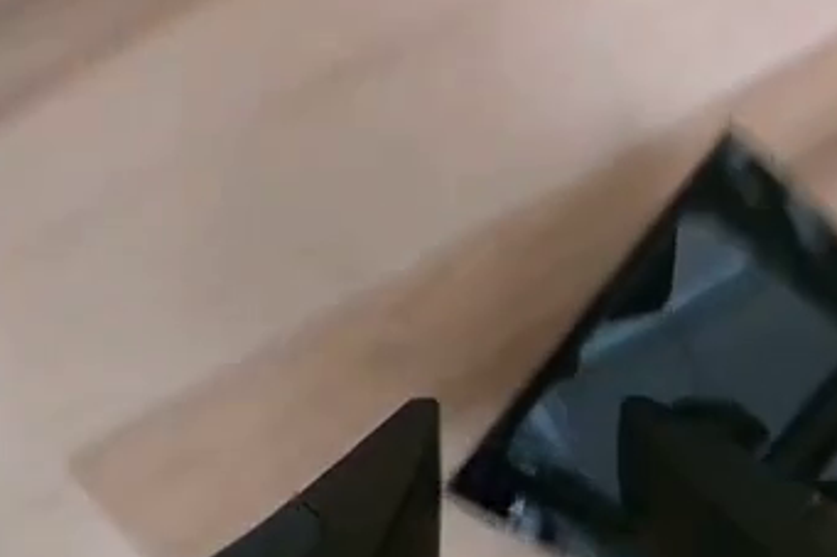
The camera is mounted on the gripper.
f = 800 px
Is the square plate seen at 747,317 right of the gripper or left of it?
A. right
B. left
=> A.
